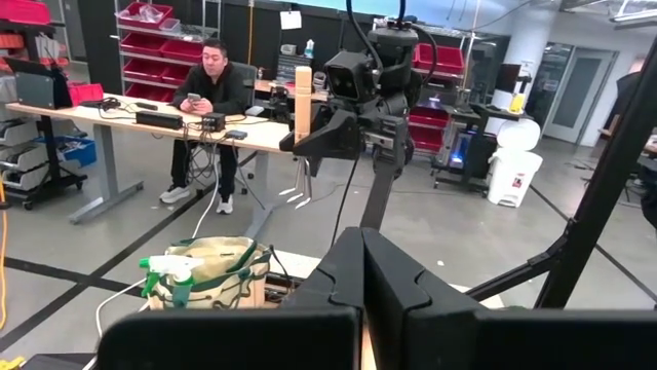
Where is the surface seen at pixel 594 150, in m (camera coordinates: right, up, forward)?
(4.274, 0.606, 5.325)

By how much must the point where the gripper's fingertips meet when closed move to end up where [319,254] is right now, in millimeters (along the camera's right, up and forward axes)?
(-94, -465, 2319)

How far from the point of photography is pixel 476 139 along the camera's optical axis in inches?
146.79

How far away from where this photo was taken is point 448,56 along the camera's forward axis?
13.664ft

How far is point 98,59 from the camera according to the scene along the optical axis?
470.1 cm

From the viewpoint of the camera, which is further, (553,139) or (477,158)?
(553,139)

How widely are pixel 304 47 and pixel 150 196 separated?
2.977 metres

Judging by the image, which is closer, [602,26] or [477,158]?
[477,158]

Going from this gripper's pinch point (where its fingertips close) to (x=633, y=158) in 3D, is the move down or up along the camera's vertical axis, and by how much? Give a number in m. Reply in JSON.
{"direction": "up", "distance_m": 0.064}

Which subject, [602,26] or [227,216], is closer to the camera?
[227,216]

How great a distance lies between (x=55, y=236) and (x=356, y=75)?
2.585 metres

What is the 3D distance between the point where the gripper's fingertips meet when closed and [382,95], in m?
0.372

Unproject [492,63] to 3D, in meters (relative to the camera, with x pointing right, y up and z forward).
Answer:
(2.127, 1.647, 4.357)

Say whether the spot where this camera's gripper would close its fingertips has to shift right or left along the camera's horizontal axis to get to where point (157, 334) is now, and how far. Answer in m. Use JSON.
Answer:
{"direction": "left", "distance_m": 0.029}

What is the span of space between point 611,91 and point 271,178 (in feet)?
17.621

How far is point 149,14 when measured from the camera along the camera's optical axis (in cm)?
440.9

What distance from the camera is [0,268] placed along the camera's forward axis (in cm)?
173.7

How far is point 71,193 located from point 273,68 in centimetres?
301.4

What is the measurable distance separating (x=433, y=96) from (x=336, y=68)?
164.71 inches

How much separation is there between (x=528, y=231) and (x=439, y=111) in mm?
1843

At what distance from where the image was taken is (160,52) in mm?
4436

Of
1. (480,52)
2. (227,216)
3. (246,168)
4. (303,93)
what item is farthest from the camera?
(480,52)

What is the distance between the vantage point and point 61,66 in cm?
213.5

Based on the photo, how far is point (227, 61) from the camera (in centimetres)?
270.7

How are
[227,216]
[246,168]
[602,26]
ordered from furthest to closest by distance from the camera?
[602,26] > [246,168] > [227,216]

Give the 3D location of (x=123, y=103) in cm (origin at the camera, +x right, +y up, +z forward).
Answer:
(-148.9, 60.7, 236.2)

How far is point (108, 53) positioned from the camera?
4.660 meters
